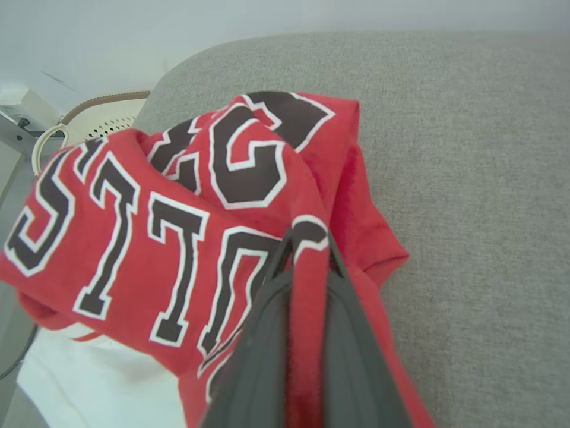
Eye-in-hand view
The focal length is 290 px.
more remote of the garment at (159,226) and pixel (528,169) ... Pixel (528,169).
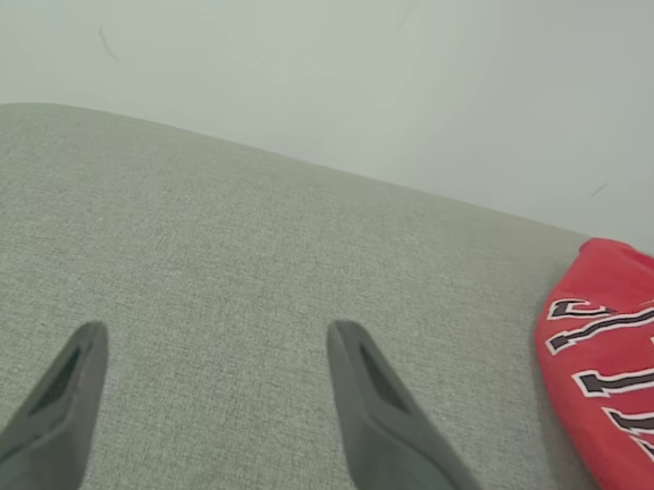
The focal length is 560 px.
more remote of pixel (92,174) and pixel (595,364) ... Pixel (92,174).
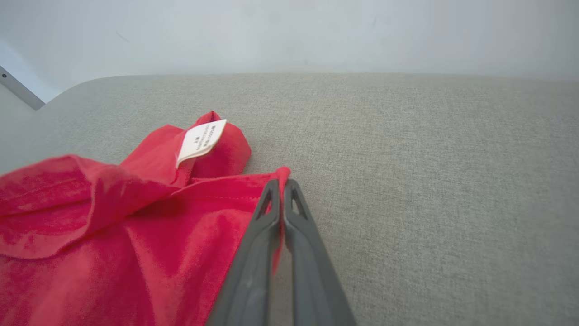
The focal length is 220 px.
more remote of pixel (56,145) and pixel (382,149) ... Pixel (56,145).
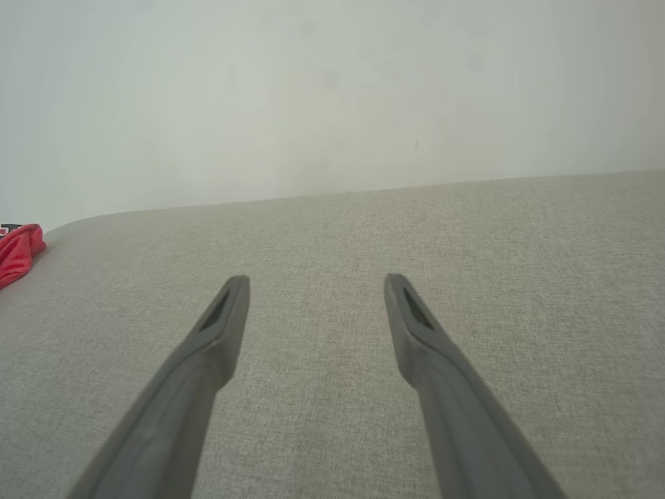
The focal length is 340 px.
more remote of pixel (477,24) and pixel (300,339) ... Pixel (477,24).
